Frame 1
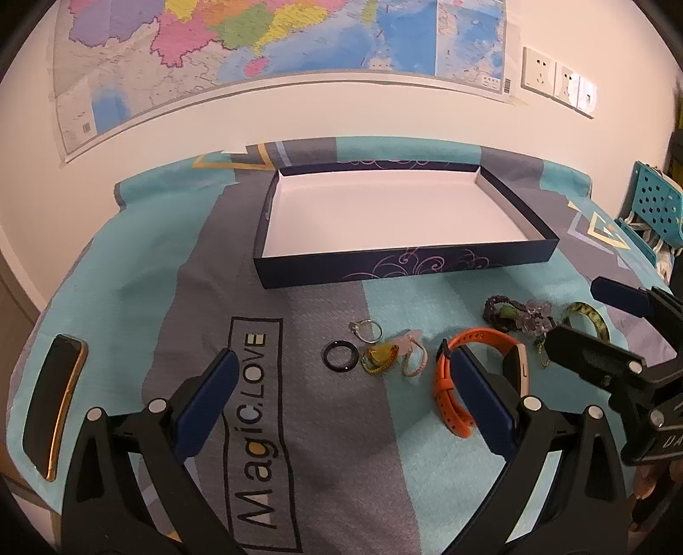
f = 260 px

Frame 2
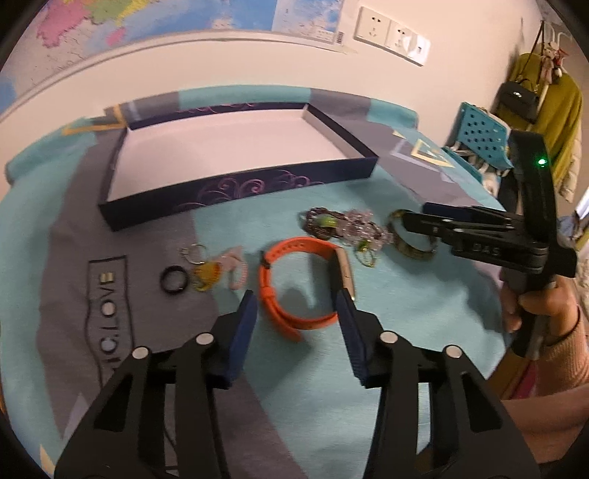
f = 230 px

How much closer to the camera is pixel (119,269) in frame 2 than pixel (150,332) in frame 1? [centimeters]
3.6 centimeters

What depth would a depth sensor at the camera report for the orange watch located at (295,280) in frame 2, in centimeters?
about 16.1 centimeters

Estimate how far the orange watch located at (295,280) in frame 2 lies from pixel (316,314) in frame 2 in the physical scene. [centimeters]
about 2.9 centimeters

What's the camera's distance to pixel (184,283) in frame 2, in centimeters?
about 14.1 centimeters

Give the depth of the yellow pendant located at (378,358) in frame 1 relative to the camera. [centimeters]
about 15.2 centimeters

